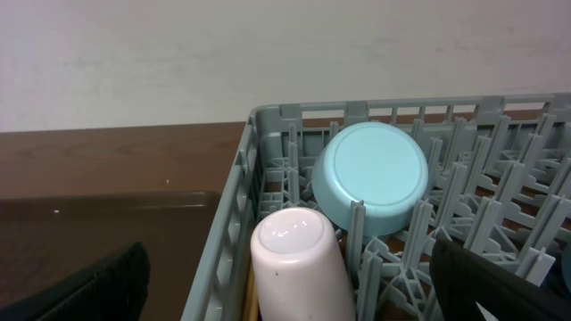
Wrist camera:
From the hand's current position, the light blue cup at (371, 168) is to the right.
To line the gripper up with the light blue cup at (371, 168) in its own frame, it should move 8.1 centimetres to the right and 4.7 centimetres down.
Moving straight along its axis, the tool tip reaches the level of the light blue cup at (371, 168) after 16.8 centimetres.
